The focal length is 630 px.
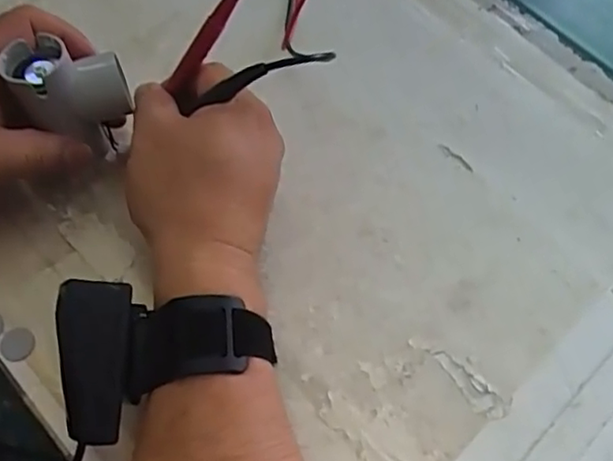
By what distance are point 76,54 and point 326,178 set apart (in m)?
0.16

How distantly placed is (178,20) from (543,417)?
33.2 cm

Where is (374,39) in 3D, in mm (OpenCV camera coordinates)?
(50, -141, 469)

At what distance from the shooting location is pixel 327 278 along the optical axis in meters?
0.37

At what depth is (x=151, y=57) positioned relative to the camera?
1.521 ft

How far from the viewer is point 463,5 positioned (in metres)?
0.50

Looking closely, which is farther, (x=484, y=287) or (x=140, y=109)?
(x=484, y=287)

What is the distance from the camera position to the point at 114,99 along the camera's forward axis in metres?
0.35

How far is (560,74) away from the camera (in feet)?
1.56

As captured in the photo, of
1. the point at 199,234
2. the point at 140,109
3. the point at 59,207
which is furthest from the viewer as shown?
the point at 59,207

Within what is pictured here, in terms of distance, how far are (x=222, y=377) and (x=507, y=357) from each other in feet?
0.57

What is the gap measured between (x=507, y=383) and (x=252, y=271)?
0.16m

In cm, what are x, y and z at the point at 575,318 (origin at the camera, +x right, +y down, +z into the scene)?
(15.8, 5.2, 37.1)

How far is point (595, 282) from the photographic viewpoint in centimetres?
38.3

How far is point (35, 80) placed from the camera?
1.080 ft

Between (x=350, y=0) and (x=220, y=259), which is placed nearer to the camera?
(x=220, y=259)

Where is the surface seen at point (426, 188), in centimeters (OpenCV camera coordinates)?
(7.7, -2.7, 40.8)

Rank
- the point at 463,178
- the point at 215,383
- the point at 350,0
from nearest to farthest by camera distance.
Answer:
the point at 215,383 → the point at 463,178 → the point at 350,0

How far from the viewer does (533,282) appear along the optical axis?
14.96 inches

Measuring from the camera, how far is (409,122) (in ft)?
1.47

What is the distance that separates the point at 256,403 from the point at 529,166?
0.26 meters

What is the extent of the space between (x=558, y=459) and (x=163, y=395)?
0.21 metres

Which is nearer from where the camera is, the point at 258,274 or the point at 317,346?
the point at 258,274
